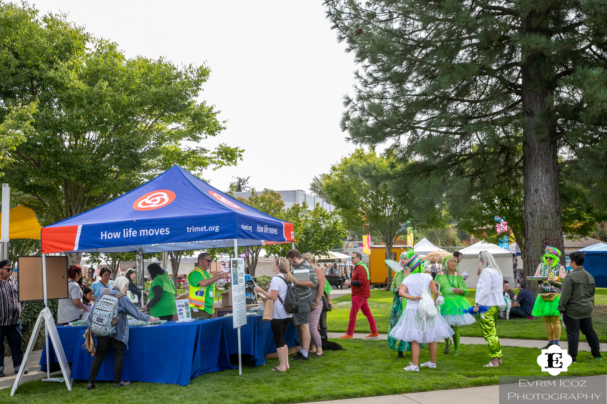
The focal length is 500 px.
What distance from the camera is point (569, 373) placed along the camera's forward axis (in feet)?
22.4

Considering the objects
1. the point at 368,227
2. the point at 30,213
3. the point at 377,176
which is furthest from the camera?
the point at 368,227

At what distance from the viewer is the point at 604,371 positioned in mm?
6905

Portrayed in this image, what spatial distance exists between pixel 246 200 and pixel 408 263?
27512mm

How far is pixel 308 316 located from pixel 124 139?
32.7 feet

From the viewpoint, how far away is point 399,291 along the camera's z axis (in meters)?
7.28

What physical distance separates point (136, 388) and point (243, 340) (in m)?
1.84

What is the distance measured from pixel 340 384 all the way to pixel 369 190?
23.5 meters

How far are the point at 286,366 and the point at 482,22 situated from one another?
922 centimetres

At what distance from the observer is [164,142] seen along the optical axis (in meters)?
17.6

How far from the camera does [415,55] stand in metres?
13.5

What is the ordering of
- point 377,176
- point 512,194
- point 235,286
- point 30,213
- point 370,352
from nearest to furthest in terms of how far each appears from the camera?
point 235,286
point 370,352
point 30,213
point 377,176
point 512,194

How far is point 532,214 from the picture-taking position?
13267 millimetres

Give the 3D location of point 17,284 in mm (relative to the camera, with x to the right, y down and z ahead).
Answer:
(-4527, 1300, 7912)

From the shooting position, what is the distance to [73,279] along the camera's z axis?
27.2 ft

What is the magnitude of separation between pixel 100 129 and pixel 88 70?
2044 mm

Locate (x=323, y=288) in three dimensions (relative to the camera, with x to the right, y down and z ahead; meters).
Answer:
(0.35, 1.49, 8.62)

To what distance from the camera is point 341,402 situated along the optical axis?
583cm

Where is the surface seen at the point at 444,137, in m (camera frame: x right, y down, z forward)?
(3.75, -1.72, 13.37)

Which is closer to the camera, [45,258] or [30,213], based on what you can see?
[45,258]

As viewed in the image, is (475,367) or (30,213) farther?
(30,213)

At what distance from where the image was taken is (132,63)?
17.2 metres

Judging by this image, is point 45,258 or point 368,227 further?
point 368,227
